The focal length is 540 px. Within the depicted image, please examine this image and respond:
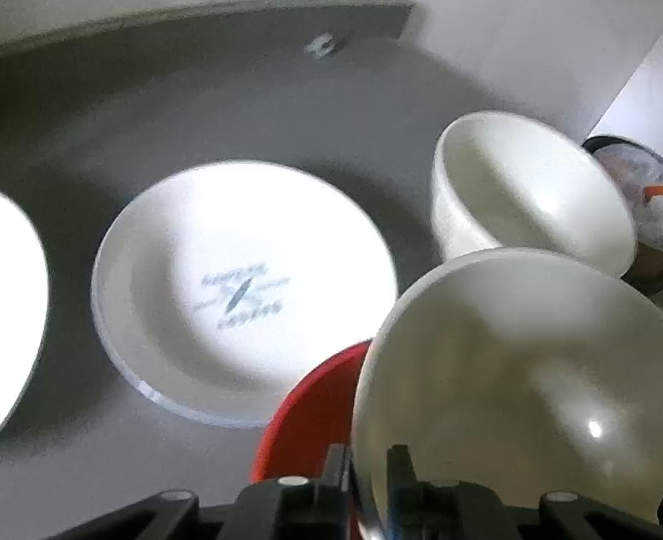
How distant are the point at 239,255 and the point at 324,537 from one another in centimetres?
25.2

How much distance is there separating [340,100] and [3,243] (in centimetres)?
29.7

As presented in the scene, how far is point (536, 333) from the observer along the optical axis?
20.6 centimetres

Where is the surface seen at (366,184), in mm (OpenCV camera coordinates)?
(26, -65, 401)

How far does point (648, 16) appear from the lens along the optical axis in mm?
682

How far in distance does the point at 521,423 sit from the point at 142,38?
1.335ft

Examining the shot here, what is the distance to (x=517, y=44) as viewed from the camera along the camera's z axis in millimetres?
643

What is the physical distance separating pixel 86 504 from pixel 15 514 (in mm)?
42

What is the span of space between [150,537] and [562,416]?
0.610 ft

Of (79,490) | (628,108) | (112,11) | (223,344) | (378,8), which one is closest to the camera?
(79,490)

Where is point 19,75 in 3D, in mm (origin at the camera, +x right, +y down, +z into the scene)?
(-258, -165, 367)

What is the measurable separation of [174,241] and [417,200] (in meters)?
0.18

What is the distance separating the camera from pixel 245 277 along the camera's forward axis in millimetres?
325

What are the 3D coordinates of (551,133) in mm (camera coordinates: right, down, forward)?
(165, -108, 376)

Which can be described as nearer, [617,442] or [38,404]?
[617,442]

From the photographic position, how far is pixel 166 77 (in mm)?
426

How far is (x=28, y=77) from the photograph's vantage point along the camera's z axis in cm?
37.4

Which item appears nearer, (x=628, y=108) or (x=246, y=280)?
(x=246, y=280)

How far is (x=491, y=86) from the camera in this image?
70.3cm

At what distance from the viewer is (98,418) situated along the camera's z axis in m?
0.26

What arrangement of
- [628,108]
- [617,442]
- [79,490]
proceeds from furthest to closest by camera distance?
[628,108] > [79,490] > [617,442]

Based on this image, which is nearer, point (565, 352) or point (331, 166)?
point (565, 352)

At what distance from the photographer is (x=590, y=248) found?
36.1 centimetres
